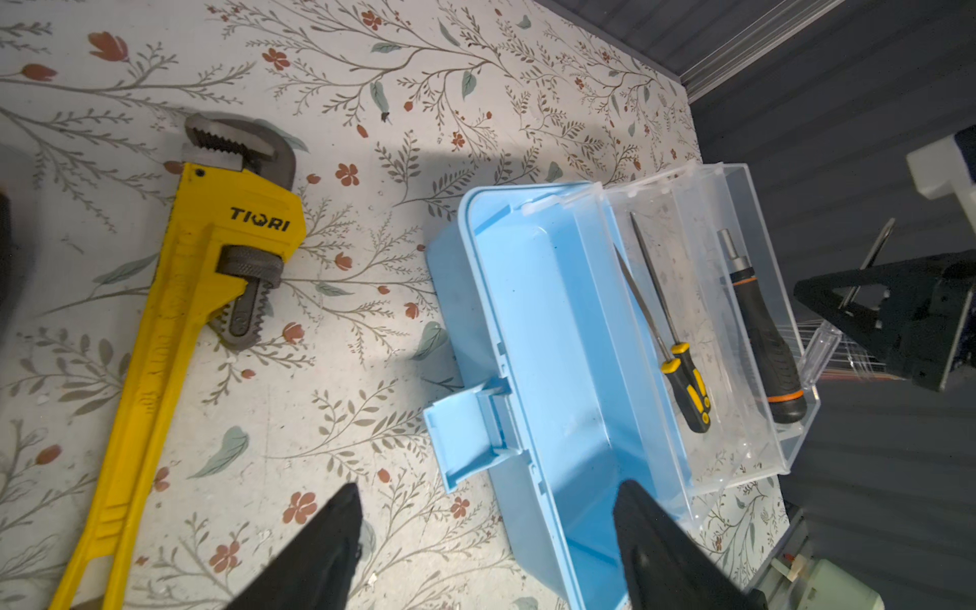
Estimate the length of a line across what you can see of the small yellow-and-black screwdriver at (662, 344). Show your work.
Real span ≈ 15.6 cm
Edge pixels: (618, 250), (704, 432)
Span in pixels = sqrt((704 - 618)^2 + (432 - 250)^2) = 201 px
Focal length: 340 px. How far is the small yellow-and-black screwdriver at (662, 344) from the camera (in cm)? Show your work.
Depth = focal length * real span / span in pixels = 340 * 15.6 / 201 = 26.4 cm
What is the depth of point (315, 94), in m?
0.242
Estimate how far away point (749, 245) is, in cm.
33.2
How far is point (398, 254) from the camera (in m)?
0.255
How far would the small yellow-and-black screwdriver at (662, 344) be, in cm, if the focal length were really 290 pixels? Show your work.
Depth = focal length * real span / span in pixels = 290 * 15.6 / 201 = 22.5 cm
